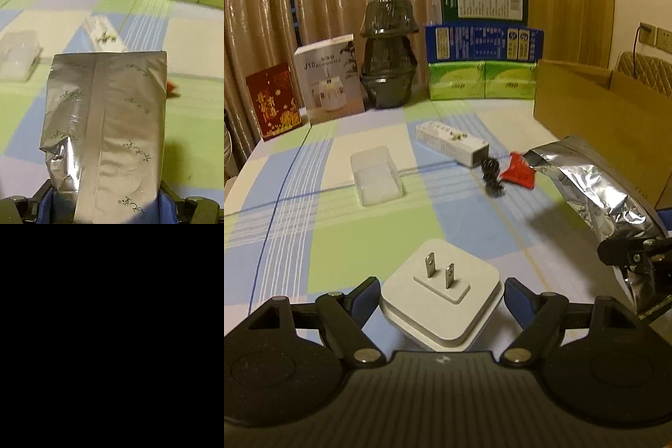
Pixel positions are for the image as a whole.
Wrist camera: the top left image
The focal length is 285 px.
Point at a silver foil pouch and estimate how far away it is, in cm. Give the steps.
Pixel: (106, 128)
Opposite edges: (45, 155), (161, 158)
Size in pixels = √((161 - 45)² + (158 - 155)²) = 116 px
Real size ≈ 5.5 cm
Depth = focal length · real size / size in pixels = 285 · 5.5 / 116 = 13.5 cm
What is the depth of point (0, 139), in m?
0.29
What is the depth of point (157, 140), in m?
0.13
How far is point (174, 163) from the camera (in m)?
0.26
